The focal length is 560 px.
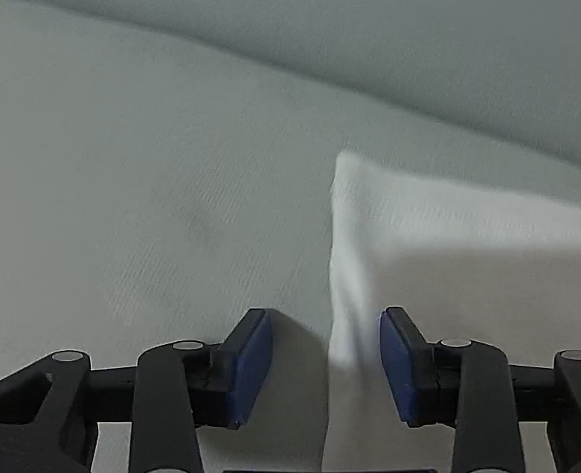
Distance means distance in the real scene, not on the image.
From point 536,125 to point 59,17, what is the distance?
0.22 meters

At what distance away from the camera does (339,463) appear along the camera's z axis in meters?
0.12

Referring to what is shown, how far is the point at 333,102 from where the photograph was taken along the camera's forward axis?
206 mm

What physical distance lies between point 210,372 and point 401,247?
0.263ft

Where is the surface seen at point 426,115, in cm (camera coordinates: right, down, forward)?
(5.9, -5.2, 23.1)

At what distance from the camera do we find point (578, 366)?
8.8 centimetres

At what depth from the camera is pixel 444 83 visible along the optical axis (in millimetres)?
225

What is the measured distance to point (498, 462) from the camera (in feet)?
0.21

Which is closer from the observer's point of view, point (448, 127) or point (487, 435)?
point (487, 435)

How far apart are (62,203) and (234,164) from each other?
5.7 cm

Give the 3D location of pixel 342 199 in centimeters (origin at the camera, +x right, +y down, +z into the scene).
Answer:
(1.7, -1.2, 17.7)

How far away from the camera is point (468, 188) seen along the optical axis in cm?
18.9

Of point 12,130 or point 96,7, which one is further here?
point 96,7

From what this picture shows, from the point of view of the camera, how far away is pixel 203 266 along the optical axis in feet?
0.51

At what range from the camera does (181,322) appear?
14.3cm

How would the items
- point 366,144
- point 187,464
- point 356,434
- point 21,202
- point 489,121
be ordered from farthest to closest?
point 489,121 > point 366,144 > point 21,202 > point 356,434 > point 187,464

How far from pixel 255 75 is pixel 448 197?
8.8 centimetres

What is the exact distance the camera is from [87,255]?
5.92 inches

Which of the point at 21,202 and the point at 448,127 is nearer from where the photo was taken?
the point at 21,202

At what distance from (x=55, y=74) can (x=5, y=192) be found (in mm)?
60

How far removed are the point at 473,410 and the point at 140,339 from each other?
89 millimetres

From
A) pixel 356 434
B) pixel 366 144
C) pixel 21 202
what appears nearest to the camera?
pixel 356 434

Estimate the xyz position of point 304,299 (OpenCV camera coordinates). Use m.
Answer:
(0.004, 0.018, 0.154)
